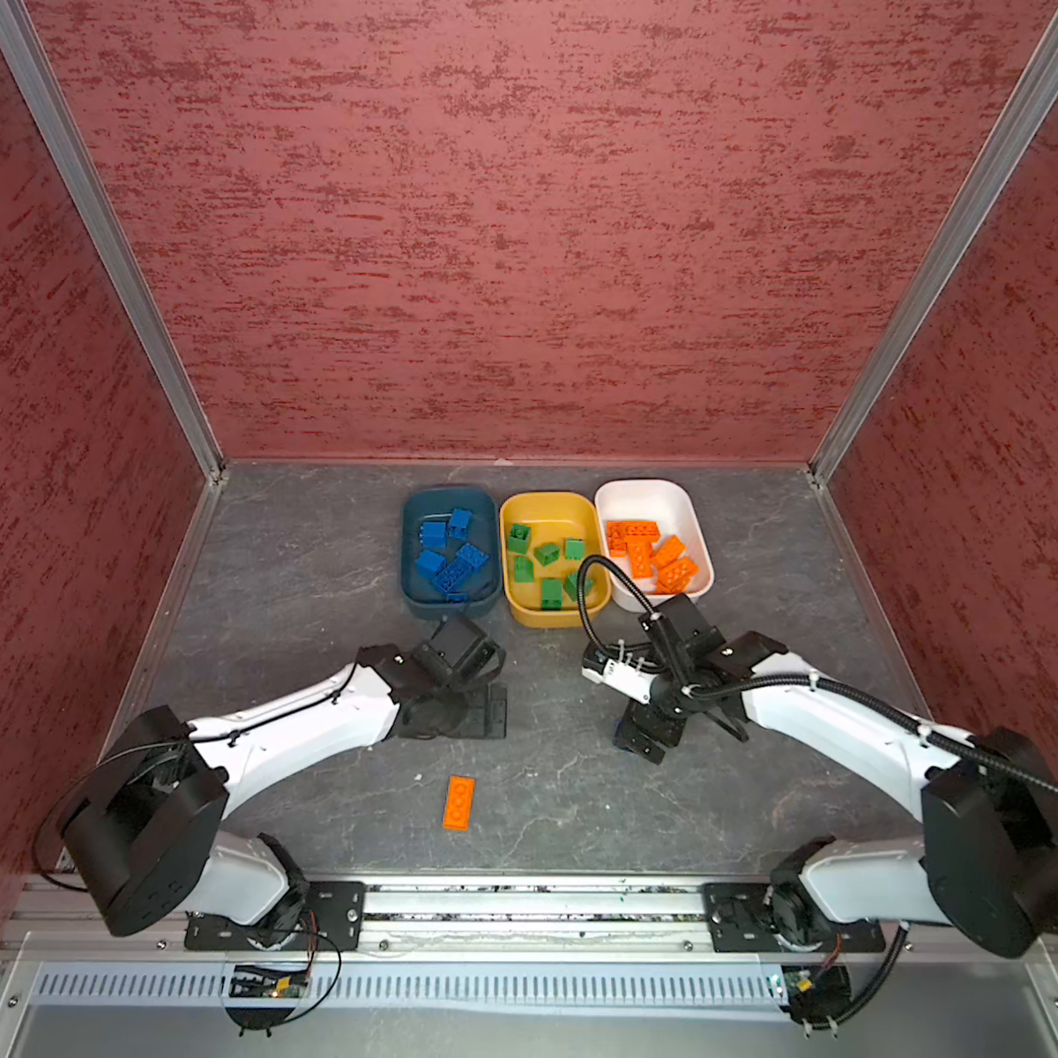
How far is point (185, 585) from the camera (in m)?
1.092
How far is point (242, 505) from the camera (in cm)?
118.6
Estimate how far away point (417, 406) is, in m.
1.163
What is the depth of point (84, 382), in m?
0.887
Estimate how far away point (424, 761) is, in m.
0.885
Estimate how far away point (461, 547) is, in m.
1.086
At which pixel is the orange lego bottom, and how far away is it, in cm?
(459, 795), 84.4 cm
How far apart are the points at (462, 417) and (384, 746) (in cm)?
59.5
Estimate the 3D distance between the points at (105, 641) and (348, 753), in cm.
40.3
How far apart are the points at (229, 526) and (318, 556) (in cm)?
18.7
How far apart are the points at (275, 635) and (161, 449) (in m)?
0.389
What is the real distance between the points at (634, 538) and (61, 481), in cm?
84.5
